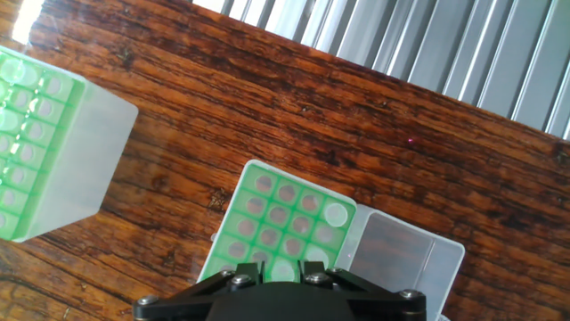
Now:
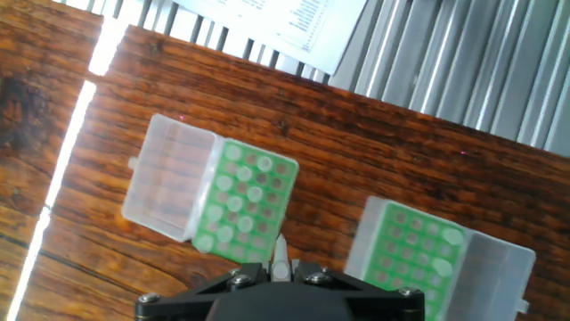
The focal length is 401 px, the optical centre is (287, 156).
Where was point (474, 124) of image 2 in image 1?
[384, 69]
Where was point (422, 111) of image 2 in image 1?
[317, 47]
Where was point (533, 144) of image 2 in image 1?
[460, 97]
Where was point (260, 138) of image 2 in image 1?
[92, 71]
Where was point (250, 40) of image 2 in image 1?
out of view
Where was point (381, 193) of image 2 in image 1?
[257, 153]
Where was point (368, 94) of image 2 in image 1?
[246, 20]
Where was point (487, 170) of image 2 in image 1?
[397, 129]
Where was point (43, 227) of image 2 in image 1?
out of view
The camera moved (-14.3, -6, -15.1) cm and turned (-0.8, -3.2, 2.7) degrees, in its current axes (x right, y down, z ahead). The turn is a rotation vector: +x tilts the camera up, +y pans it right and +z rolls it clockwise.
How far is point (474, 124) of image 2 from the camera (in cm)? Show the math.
Match in image 1: (384, 69)
Lens distortion: small
Corrected for the turn = (384, 69) rotated by (0.8, 3.2, -2.7) degrees = (404, 57)
Parallax in x = 404 - 474 = -70 px
Pixels from centre = 404 - 287 = 117 px
Depth = (focal length × move right - pixels from centre × move ahead) / parallax = (401 × (-14.3) - 117 × (-15.1)) / (-70) = (-5734.3 - (-1766.7)) / (-70) = -3967.6 / (-70) = 56.7 cm
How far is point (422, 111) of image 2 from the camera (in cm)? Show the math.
Match in image 1: (317, 47)
Lens distortion: small
Corrected for the turn = (317, 47) rotated by (0.8, 3.2, -2.7) degrees = (334, 39)
Parallax in x = 334 - 422 = -88 px
Pixels from centre = 334 - 287 = 47 px
Depth = (focal length × move right - pixels from centre × move ahead) / parallax = (401 × (-14.3) - 47 × (-15.1)) / (-88) = (-5734.3 - (-709.7)) / (-88) = -5024.6 / (-88) = 57.1 cm
